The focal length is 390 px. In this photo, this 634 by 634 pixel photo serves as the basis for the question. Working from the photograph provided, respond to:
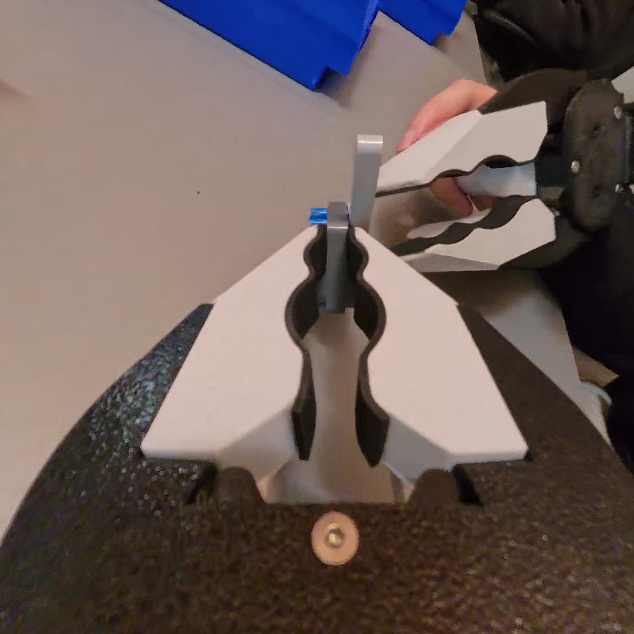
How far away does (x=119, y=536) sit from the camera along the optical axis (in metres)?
0.06

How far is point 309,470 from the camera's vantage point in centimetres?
16.4

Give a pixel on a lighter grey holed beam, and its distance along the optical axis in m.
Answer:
(368,181), 0.126 m

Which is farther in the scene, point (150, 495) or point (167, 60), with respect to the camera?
point (167, 60)

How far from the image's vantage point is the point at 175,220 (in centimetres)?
19.3

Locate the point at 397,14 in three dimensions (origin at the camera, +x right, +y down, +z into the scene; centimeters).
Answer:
(13.3, -49.9, 57.0)

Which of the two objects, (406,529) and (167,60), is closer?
(406,529)

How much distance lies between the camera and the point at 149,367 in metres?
0.08

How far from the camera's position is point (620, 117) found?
0.18m

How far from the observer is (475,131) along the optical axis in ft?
0.50

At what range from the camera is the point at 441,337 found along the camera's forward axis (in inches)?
3.41

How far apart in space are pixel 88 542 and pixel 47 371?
0.11 metres

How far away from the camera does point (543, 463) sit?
0.210ft

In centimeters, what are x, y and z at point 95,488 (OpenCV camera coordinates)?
(-3.3, 2.5, 6.5)

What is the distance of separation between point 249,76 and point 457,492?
0.31 m

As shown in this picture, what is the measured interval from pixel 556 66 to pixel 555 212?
94.0cm
